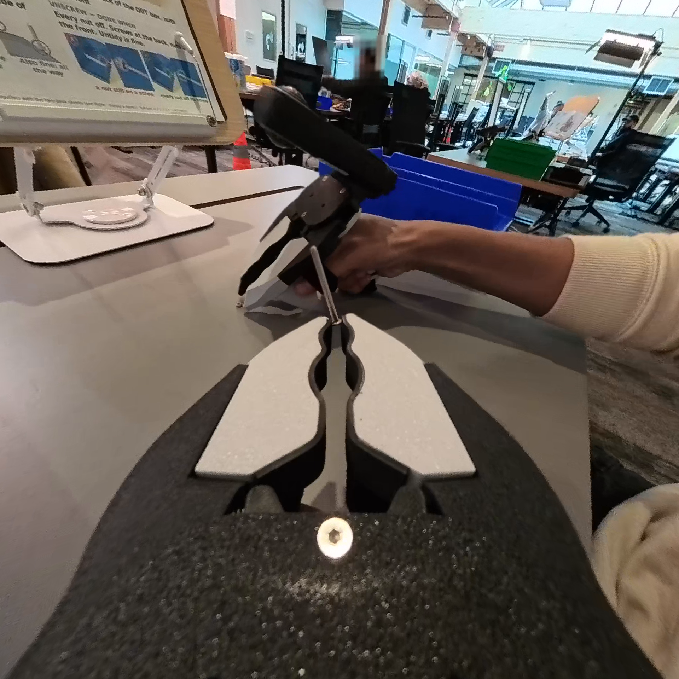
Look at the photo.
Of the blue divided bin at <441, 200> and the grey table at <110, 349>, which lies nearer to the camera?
the grey table
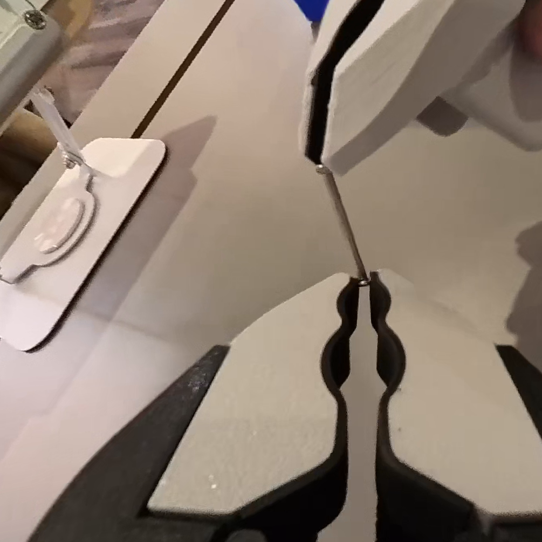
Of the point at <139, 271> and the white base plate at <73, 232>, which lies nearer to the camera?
the point at <139, 271>
